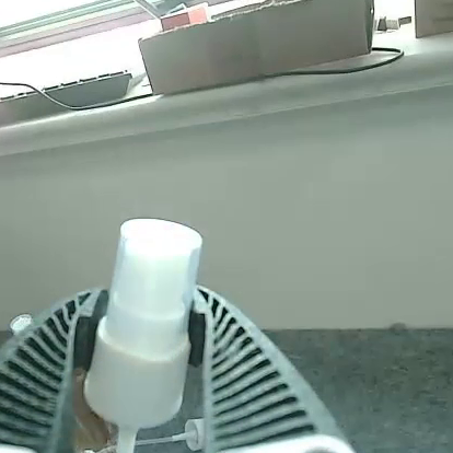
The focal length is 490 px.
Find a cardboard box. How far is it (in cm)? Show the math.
Position in the image: (316, 25)
Opposite edges: (144, 63), (374, 11)
Apparent size = √((374 - 144)² + (63 - 11)²) = 236 px
Actual size ≈ 18.0 cm
Distance = focal length · actual size / apparent size = 490 · 18.0 / 236 = 37.4 cm
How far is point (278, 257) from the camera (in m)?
0.491
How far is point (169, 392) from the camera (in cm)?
11.5
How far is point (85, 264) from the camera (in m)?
0.569
